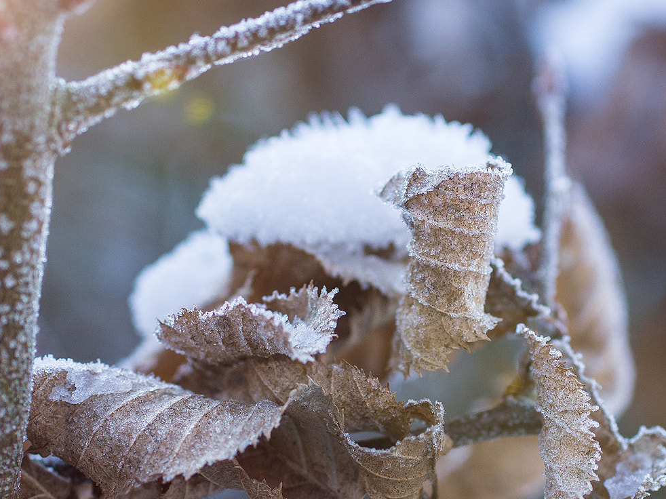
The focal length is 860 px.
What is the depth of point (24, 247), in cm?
10.7
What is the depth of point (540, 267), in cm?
17.7
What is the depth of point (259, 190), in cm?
16.2
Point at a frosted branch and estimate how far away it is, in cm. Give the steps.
Location: (553, 173)
Edge pixels: (551, 60), (551, 305)
Span in the image = 305 - 60 = 245 px
Physical span ≈ 5.6 cm
Depth = focal length * physical span / span in the image = 860 * 5.6 / 245 = 19.7 cm
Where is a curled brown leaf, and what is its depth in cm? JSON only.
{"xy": [589, 470], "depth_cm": 12.8}
